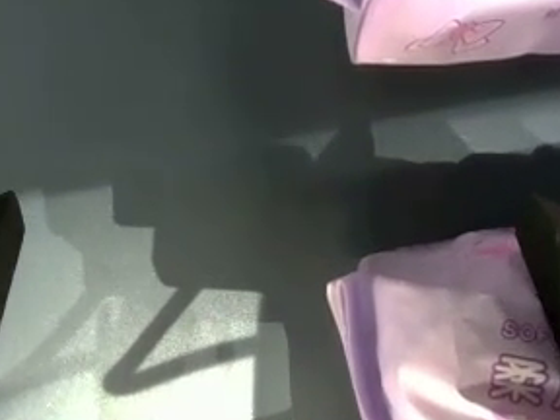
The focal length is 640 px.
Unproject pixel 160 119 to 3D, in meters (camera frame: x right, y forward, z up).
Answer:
(-0.039, 0.208, 0.029)

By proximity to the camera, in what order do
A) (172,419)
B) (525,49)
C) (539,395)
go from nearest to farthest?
(539,395) → (525,49) → (172,419)

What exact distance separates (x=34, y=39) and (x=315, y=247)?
11.5 cm

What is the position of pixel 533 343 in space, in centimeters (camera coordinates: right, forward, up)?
(4.6, 11.8, -2.4)

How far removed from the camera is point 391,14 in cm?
14.2

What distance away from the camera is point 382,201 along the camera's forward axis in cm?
20.7

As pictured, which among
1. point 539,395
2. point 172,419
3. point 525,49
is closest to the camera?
point 539,395

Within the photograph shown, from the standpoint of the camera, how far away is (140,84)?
0.21 meters

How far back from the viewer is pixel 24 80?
0.684 ft

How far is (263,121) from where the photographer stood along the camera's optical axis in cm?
20.7

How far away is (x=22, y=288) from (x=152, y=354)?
0.161 feet

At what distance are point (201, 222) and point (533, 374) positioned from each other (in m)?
0.12

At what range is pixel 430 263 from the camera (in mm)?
135

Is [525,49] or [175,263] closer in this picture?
[525,49]

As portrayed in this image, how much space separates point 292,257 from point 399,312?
0.08m

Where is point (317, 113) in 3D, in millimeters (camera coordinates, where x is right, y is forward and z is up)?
(12, 207, 30)

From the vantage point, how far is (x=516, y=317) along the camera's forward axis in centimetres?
12.1

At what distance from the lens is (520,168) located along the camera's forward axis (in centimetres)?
20.6

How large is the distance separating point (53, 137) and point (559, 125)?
0.526 feet

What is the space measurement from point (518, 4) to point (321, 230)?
0.09 meters

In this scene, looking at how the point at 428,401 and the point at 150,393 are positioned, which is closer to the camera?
the point at 428,401

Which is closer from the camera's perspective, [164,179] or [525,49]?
[525,49]

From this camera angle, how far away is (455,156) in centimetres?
20.7
